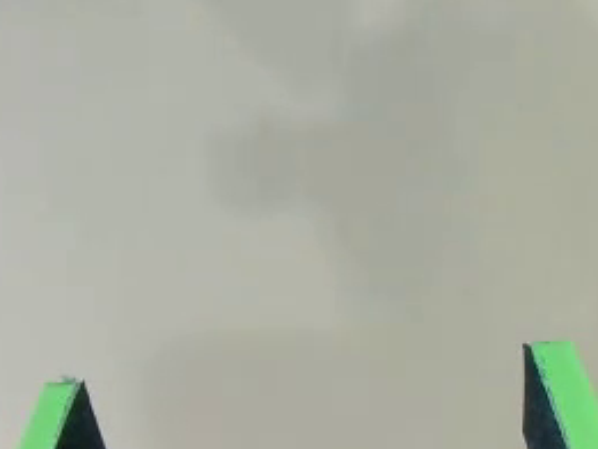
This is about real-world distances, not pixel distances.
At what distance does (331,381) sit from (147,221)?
114 millimetres

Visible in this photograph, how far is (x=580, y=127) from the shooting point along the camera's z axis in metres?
0.33

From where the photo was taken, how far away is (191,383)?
403 millimetres

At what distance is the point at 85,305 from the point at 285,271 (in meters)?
0.10

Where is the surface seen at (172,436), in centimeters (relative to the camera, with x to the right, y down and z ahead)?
(-6.4, 11.0, 41.6)

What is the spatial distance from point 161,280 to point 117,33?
117mm

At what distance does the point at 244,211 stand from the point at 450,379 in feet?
0.40

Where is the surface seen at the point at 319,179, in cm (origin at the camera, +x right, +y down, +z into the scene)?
(0.9, -1.9, 35.8)

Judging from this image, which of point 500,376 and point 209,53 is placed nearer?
point 209,53

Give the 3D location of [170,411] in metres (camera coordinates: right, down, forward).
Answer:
(-0.065, 0.095, 0.411)

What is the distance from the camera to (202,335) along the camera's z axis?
393 millimetres

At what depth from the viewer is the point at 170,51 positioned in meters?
0.35

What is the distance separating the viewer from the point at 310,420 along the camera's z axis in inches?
15.67

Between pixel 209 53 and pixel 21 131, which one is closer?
pixel 209 53

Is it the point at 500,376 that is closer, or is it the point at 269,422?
the point at 500,376

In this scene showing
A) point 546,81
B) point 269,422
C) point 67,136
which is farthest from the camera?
point 269,422

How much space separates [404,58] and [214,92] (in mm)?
83

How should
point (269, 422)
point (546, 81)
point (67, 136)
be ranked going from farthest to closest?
point (269, 422), point (67, 136), point (546, 81)

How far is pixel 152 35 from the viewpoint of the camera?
349 millimetres

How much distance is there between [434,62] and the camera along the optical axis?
0.33m

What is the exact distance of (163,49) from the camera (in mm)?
350

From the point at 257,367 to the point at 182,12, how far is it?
16.9cm

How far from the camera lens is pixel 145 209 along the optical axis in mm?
377
